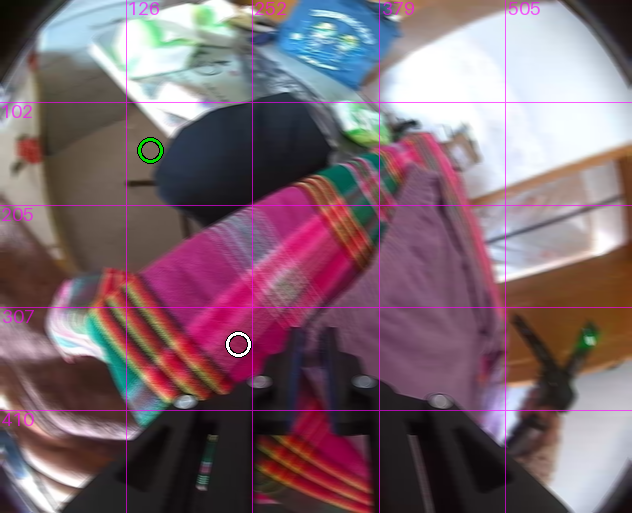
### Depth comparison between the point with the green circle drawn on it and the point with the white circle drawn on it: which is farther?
the point with the green circle drawn on it

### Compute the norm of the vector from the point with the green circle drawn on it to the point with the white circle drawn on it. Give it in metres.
0.921 m

